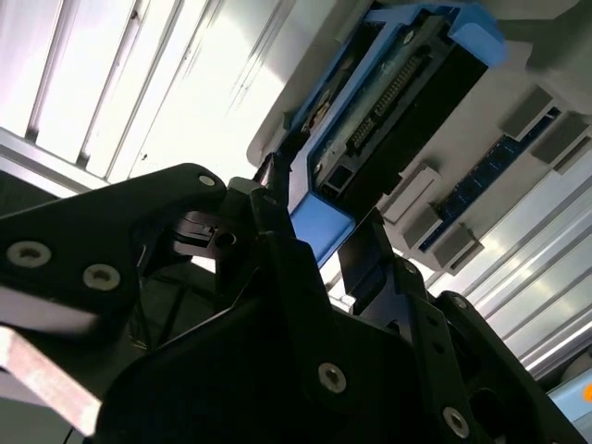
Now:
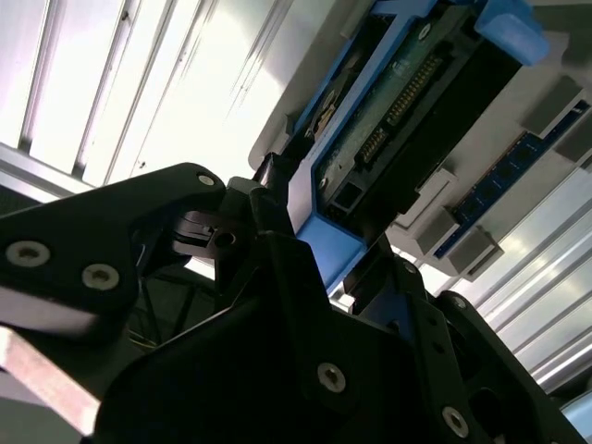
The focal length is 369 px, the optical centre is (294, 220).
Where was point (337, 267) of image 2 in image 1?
[329, 241]
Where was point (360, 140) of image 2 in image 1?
[351, 129]
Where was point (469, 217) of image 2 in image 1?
[452, 214]
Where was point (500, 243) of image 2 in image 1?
[481, 240]
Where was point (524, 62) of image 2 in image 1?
[489, 64]
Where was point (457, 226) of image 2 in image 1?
[440, 221]
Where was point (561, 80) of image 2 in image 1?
[535, 89]
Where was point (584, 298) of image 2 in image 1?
[555, 297]
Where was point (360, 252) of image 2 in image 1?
[349, 228]
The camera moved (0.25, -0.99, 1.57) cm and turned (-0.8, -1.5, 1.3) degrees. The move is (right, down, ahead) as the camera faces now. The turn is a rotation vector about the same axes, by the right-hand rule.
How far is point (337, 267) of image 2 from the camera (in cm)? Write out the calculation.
Same point in image 1: (329, 241)
Lens distortion: small
Corrected for the turn = (329, 241) rotated by (0.8, 1.5, -1.3) degrees = (339, 235)
Parallax in y = 235 - 267 = -32 px
Pixels from centre = 235 - 220 = 15 px
Depth = (focal length · move down - pixels from centre · move ahead) / parallax = (369 · (-0.99) - 15 · 1.57) / (-32) = (-365.31 - 23.55) / (-32) = -388.86 / (-32) = 12.2 cm
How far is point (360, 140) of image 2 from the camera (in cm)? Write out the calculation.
Same point in image 1: (351, 129)
Lens distortion: small
Corrected for the turn = (351, 129) rotated by (0.8, 1.5, -1.3) degrees = (359, 122)
Parallax in y = 122 - 140 = -18 px
Pixels from centre = 122 - 220 = -98 px
Depth = (focal length · move down - pixels from centre · move ahead) / parallax = (369 · (-0.99) - (-98) · 1.57) / (-18) = (-365.31 - (-153.86)) / (-18) = -211.45 / (-18) = 11.7 cm
